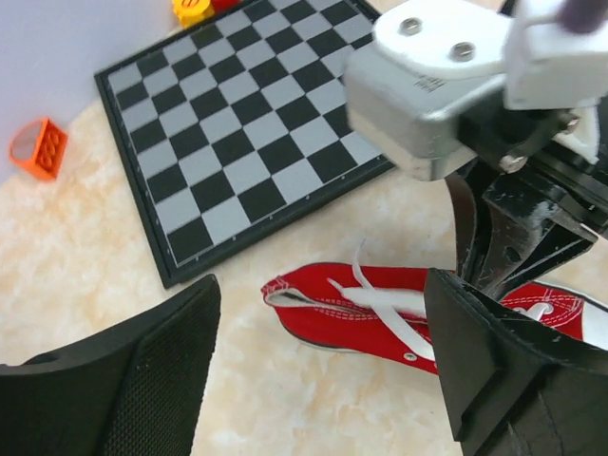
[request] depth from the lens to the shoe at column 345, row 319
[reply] About 25.9 cm.
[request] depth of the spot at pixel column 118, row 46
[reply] About 50.9 cm.
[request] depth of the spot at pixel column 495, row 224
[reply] About 16.5 cm.
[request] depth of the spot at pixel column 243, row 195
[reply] About 37.1 cm.
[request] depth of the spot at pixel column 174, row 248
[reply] About 36.2 cm.
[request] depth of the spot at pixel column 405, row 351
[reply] About 25.6 cm.
